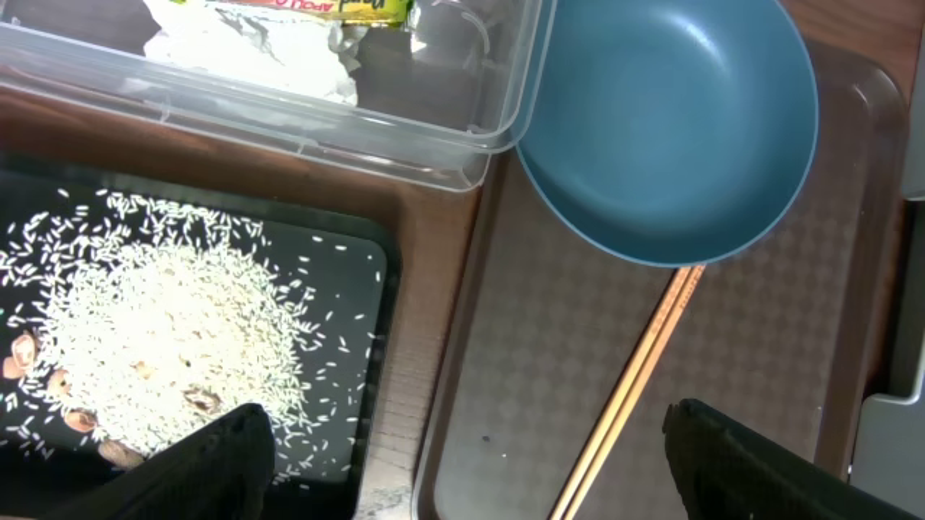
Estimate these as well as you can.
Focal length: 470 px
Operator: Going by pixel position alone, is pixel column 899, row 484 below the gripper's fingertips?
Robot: yes
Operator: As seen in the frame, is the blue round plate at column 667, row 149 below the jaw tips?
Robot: no
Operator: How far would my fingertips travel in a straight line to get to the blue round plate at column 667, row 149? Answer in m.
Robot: 0.301
